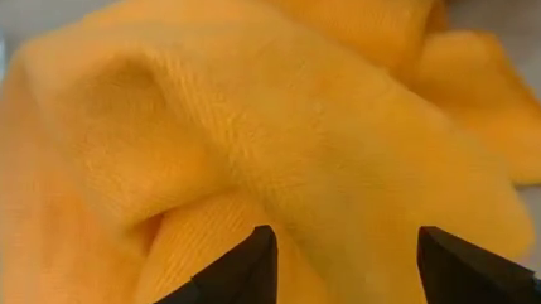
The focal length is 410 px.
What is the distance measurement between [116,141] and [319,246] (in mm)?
77

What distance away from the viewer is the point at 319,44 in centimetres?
14.6

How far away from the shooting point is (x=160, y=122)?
0.138m

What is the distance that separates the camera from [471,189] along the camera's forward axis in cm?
14.1

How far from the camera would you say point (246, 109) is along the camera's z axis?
0.404ft

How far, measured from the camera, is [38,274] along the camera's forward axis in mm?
170

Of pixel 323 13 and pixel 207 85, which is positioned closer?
pixel 207 85

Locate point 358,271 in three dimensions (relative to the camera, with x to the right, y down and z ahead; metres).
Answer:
(0.029, 0.039, 0.129)

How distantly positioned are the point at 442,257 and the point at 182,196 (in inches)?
3.45

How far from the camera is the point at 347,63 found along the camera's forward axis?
0.146 m

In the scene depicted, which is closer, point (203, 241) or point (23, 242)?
point (203, 241)

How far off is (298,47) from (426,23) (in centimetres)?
5.8

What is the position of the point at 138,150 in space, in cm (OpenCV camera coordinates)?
(-4.4, 0.0, 14.3)

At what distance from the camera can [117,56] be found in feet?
0.435

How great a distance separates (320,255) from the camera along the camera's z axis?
126 millimetres

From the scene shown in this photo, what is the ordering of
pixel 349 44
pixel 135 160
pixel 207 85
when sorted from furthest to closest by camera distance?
pixel 349 44
pixel 135 160
pixel 207 85
